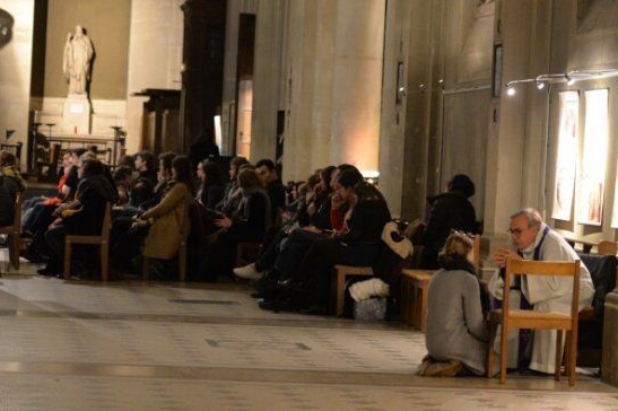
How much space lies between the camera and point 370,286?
57.0 ft

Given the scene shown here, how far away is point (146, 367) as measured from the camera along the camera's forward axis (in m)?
12.8

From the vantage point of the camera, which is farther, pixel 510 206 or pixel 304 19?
pixel 304 19

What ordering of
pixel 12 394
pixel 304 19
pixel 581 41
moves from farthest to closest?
pixel 304 19, pixel 581 41, pixel 12 394

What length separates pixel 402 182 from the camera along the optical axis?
69.8 ft

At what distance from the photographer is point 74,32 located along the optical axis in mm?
53077

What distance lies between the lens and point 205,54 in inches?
1644

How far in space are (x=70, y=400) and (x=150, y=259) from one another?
1097 centimetres

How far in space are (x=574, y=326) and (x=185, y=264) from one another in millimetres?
9138

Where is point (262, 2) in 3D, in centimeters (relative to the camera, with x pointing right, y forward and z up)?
(-92, 3570, 406)

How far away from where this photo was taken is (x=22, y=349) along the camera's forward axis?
1354 centimetres

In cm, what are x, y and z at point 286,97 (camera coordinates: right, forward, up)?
(-40, 3168, 192)

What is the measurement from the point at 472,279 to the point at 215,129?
88.1ft

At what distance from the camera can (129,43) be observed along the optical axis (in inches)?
2107

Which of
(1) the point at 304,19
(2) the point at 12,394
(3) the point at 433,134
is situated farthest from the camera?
(1) the point at 304,19

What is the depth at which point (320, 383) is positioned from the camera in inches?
488

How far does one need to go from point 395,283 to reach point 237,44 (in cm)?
1934

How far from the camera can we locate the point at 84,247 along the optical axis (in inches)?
826

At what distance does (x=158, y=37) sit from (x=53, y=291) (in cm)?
3493

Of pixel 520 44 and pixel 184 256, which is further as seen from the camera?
pixel 184 256

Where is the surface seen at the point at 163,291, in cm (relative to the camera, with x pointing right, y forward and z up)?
(-161, 1978, -96)

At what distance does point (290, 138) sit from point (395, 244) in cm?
1208

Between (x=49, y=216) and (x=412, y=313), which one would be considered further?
(x=49, y=216)
